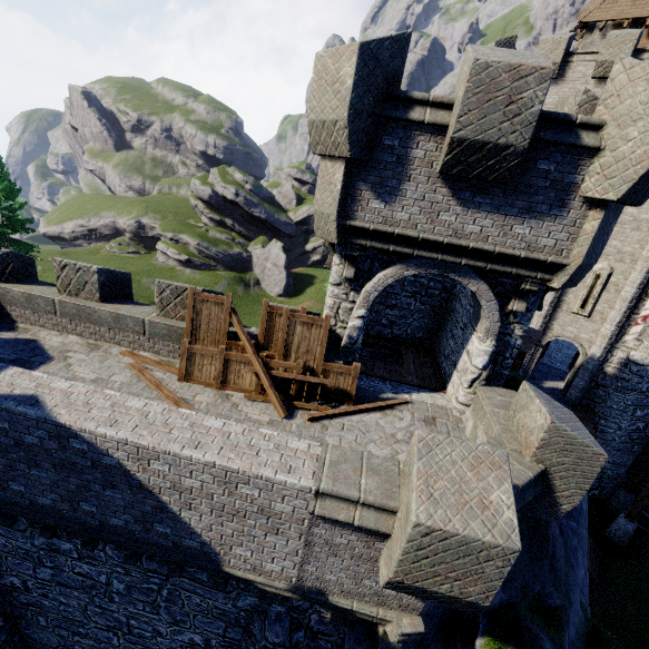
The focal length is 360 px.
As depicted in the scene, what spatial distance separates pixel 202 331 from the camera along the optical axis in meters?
9.04

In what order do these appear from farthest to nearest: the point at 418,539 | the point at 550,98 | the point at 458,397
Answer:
the point at 550,98 → the point at 458,397 → the point at 418,539

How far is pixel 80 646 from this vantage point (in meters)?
9.47

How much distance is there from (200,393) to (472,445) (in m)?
6.15

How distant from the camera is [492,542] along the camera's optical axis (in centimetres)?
441

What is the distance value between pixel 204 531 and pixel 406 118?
27.8 ft

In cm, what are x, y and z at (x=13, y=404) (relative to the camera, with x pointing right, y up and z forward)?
(-520, -134, 575)

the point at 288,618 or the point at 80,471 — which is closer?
the point at 80,471

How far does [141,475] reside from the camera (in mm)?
5822

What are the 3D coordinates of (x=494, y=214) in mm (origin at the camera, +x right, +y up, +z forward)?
(3466, 2244, 7457)

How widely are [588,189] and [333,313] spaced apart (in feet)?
18.9

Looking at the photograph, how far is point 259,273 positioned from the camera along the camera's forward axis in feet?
199

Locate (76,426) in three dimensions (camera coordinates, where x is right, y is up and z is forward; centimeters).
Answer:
(-406, -167, 564)

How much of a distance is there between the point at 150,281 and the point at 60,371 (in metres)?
47.0

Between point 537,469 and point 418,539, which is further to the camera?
point 537,469

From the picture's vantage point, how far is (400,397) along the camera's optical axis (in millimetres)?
9827

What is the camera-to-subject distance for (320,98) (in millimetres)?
7237

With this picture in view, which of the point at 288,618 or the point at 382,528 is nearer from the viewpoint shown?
the point at 382,528

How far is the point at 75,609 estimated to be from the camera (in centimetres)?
877

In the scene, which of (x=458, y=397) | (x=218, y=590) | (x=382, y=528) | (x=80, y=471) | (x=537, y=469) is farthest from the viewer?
(x=458, y=397)

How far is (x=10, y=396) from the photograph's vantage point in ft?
19.4

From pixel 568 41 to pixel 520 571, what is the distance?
2520cm

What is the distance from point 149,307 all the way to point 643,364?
2237 cm
